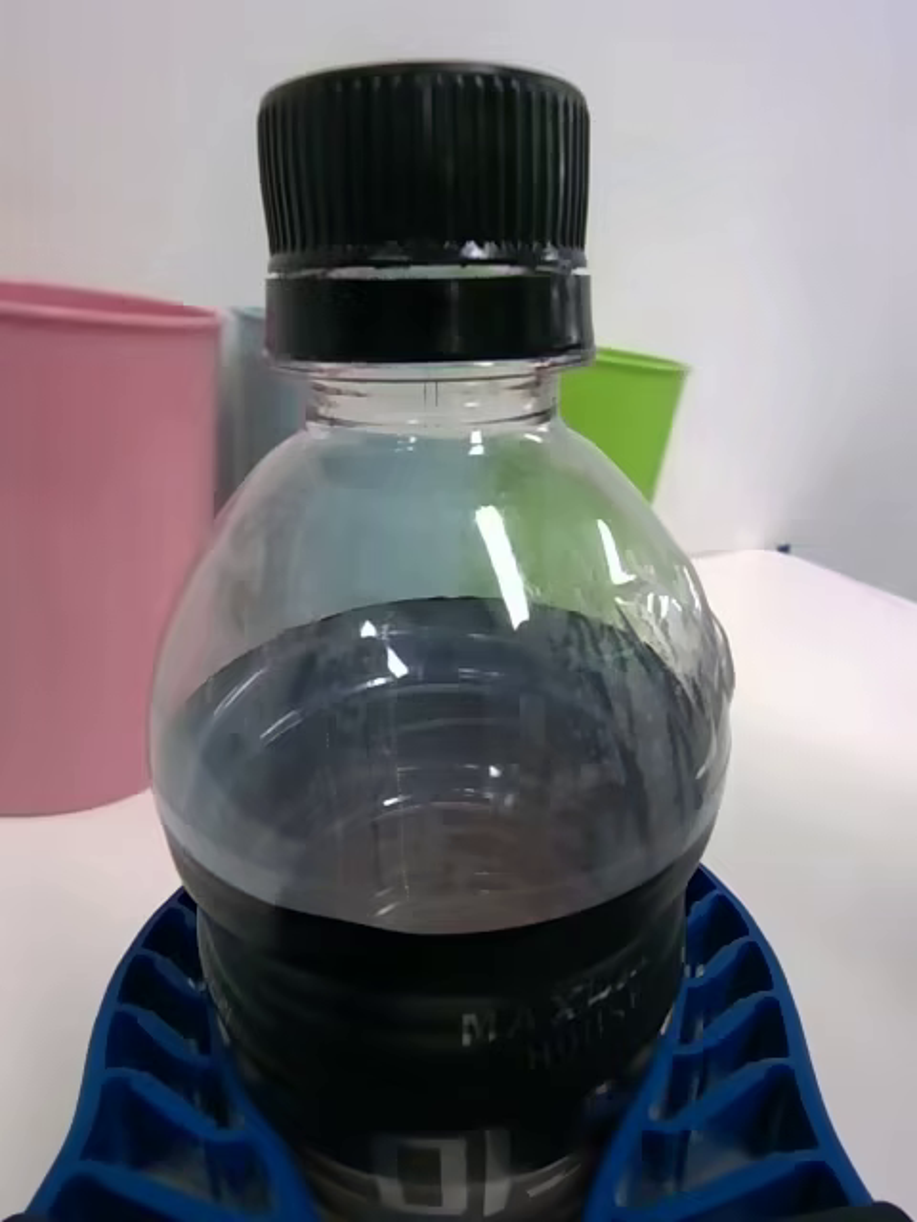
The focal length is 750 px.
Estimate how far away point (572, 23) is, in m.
0.52
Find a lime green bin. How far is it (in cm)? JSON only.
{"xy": [631, 411], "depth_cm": 49.9}
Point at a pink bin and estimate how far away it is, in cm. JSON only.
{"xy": [86, 547], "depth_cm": 30.3}
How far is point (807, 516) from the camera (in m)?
0.96
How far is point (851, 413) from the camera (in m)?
0.92
